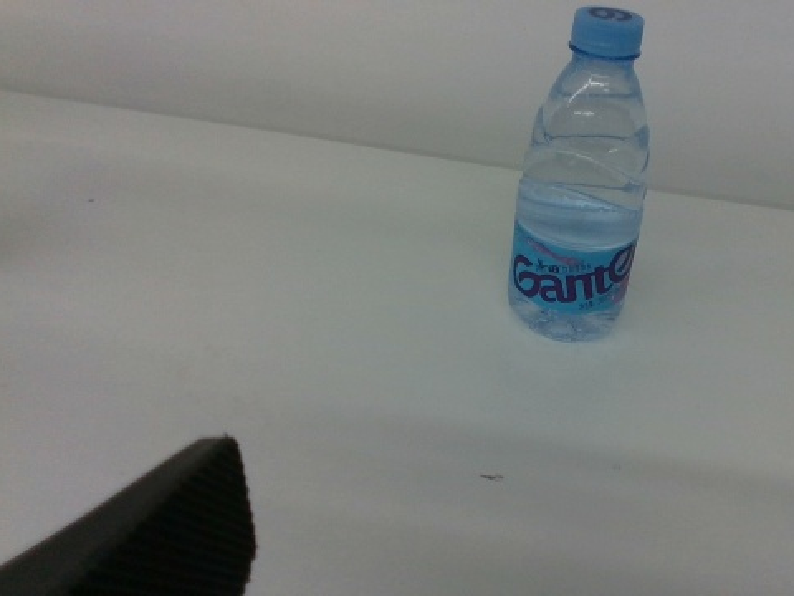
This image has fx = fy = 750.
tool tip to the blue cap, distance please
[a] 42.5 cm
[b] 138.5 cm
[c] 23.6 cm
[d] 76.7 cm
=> [c] 23.6 cm
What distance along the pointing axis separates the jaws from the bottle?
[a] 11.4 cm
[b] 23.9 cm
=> [b] 23.9 cm
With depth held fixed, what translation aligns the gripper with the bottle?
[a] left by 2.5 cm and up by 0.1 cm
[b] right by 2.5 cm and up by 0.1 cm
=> [b] right by 2.5 cm and up by 0.1 cm
